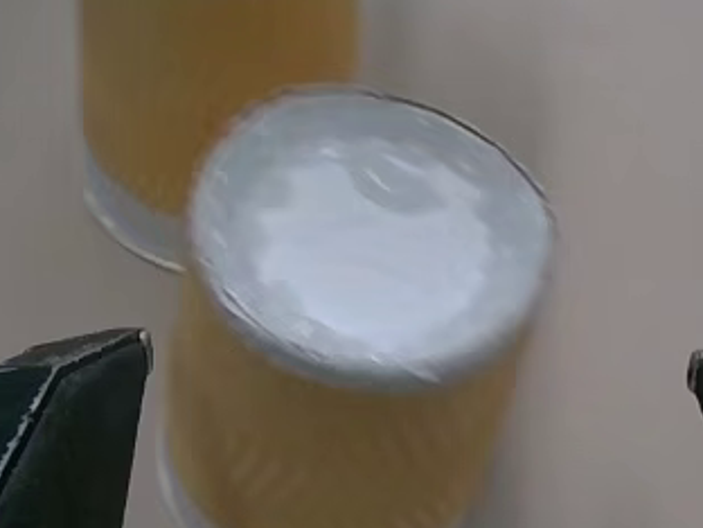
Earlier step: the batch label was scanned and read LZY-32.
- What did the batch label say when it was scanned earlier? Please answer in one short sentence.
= The batch label read LZY-32.
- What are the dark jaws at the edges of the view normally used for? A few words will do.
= Gripping and picking up objects
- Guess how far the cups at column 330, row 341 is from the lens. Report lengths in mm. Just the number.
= 122
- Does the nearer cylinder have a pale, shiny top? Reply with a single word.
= Yes
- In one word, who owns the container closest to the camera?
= Unknown
